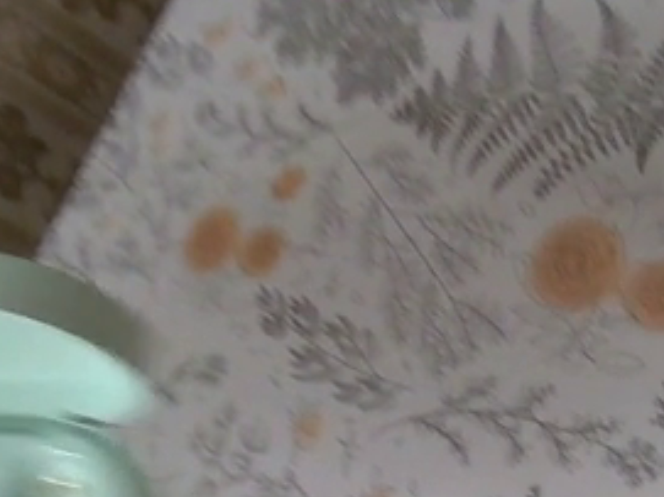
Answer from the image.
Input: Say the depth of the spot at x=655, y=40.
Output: 407mm.
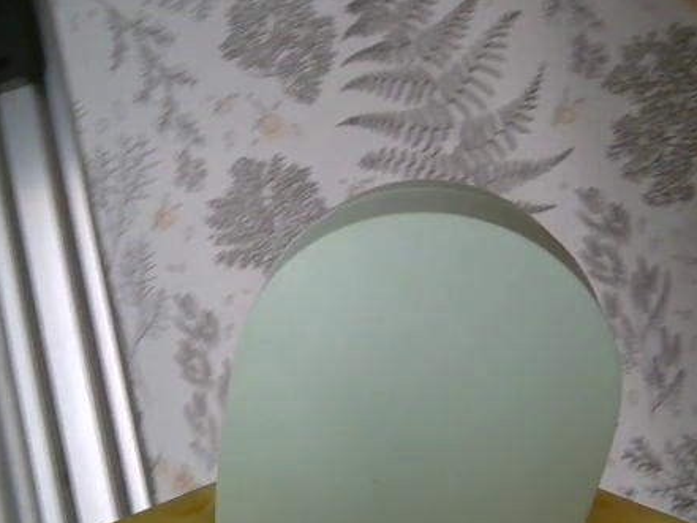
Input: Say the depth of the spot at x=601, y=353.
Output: 57mm.
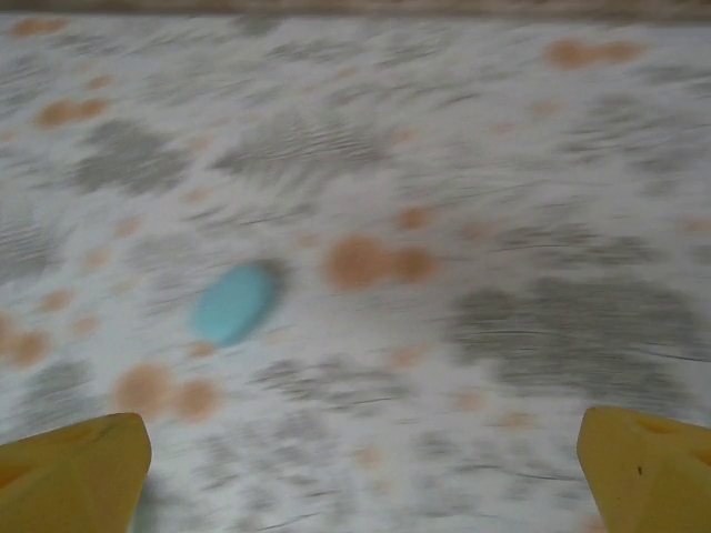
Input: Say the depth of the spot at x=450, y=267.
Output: 304mm.
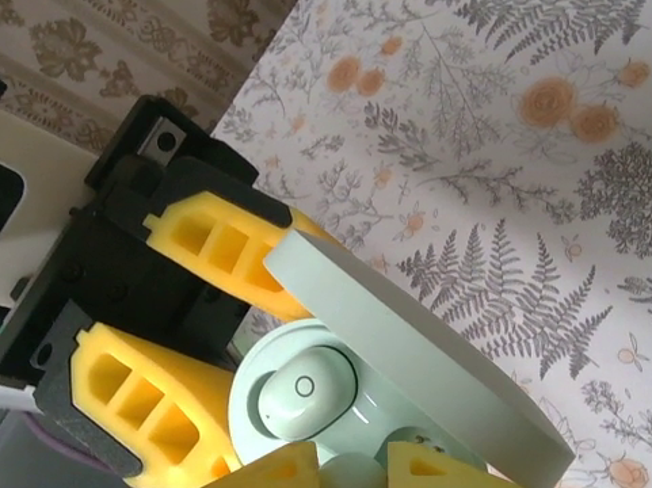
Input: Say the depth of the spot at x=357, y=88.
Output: 514mm.
